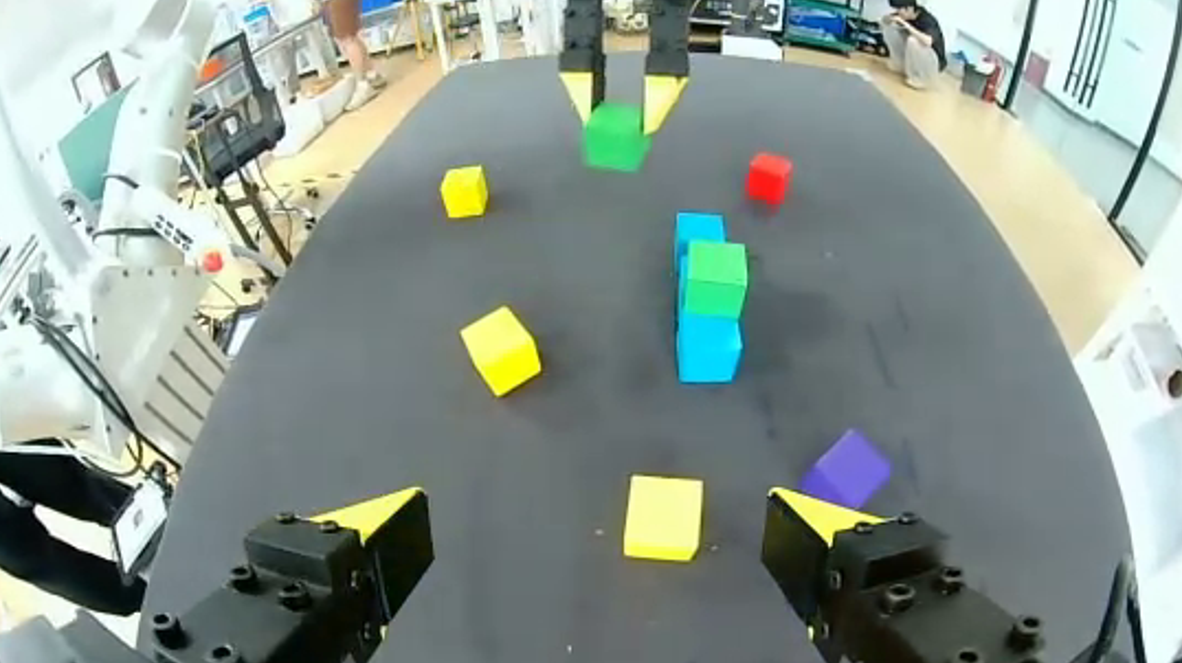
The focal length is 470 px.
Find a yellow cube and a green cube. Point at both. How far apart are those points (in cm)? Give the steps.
Yellow cube: at (499, 343), depth: about 23.7 cm
Green cube: at (715, 284), depth: about 22.3 cm
Gap across the image: about 11.3 cm
Depth gap = 23.7 - 22.3 = 1.4 cm
Total distance = sqrt(gap across the image^2 + depth gap^2) = sqrt(11.3^2 + 1.4^2) = 11.4 cm
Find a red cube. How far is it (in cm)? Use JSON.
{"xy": [767, 178], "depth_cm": 34.7}
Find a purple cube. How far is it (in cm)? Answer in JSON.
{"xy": [851, 470], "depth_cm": 18.4}
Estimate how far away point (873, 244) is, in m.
0.328
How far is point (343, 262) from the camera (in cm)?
33.7
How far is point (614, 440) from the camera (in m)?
0.235
